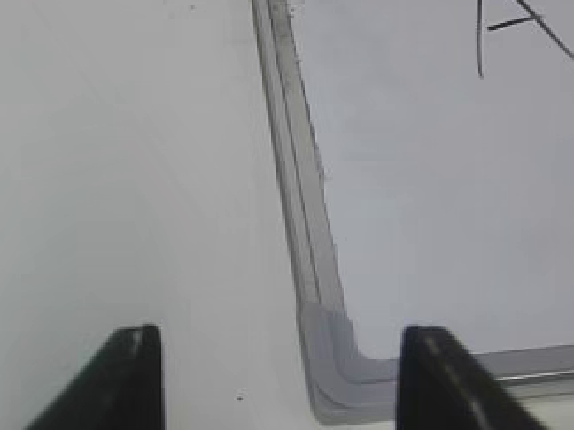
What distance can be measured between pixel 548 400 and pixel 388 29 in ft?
0.697

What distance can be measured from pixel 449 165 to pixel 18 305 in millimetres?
209

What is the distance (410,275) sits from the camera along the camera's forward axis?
0.387m

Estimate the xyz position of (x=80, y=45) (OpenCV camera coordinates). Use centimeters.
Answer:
(-11.4, -9.4, 47.2)

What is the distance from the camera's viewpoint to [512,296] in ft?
1.252

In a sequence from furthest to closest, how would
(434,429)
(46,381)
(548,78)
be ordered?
1. (548,78)
2. (46,381)
3. (434,429)

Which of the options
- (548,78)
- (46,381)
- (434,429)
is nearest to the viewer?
(434,429)

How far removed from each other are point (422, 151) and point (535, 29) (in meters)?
0.108

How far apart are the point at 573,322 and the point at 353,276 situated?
0.092m

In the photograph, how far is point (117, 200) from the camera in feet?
1.359

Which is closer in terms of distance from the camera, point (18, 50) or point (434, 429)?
point (434, 429)

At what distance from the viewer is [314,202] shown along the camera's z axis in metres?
0.408

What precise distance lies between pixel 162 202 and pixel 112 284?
0.157 ft

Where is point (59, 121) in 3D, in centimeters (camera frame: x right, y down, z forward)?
(-11.7, -4.8, 44.2)

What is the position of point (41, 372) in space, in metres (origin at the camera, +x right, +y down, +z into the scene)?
(-0.102, 0.066, 0.365)

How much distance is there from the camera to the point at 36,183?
420mm

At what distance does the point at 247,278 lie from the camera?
0.391 m

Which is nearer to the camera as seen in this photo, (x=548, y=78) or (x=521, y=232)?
(x=521, y=232)

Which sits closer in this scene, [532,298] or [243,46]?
[532,298]

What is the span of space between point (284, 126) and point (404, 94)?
0.065 m

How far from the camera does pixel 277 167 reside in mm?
426

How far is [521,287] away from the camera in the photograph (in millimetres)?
384

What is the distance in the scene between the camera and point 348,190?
41.3cm
